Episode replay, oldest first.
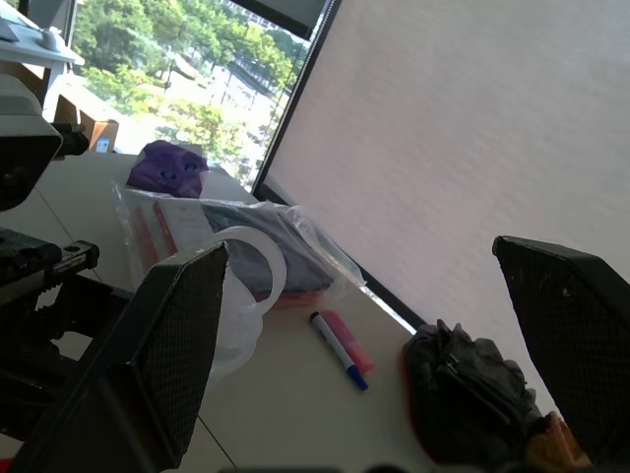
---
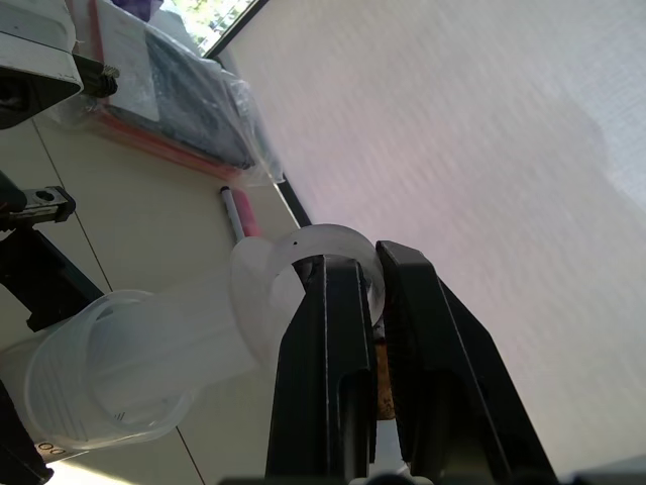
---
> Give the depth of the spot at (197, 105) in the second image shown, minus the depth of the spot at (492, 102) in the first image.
-199 mm
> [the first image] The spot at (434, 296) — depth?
833 mm
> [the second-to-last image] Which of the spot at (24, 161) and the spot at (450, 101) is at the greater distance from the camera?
The spot at (450, 101)
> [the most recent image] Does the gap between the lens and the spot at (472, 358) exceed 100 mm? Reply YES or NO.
NO
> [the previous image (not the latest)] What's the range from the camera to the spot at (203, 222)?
519 mm
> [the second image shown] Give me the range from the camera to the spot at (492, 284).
763 mm
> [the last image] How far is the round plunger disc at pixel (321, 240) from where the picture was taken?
96 mm
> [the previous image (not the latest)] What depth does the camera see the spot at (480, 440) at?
433 mm
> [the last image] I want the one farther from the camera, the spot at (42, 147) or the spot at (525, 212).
The spot at (525, 212)
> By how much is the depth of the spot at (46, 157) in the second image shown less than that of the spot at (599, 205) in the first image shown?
275 mm
